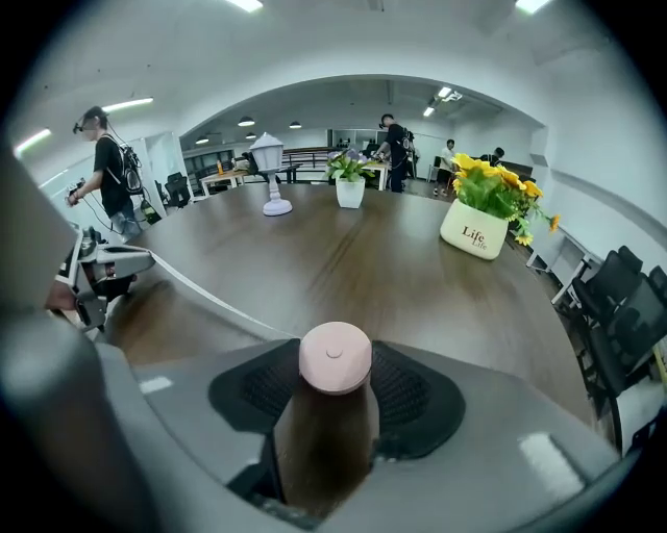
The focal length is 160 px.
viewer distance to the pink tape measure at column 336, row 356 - 90 millimeters
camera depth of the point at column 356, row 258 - 223 millimeters
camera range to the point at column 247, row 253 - 236 millimeters
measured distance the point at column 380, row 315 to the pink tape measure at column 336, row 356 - 73 millimeters
